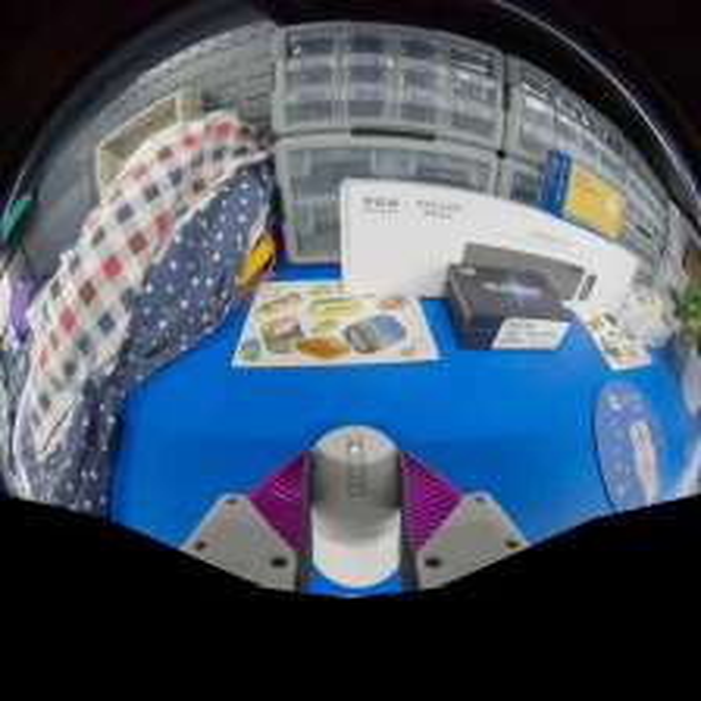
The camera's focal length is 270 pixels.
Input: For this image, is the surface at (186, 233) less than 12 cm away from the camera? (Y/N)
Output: N
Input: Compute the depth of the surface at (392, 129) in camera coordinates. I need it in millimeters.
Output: Approximately 239 mm.
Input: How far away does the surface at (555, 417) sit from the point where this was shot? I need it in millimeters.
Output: About 211 mm.
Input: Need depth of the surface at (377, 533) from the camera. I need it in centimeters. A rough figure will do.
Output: Roughly 12 cm.
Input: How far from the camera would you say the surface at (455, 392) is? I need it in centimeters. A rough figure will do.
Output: It's roughly 24 cm from the lens.
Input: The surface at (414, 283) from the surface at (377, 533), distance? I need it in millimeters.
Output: roughly 273 mm
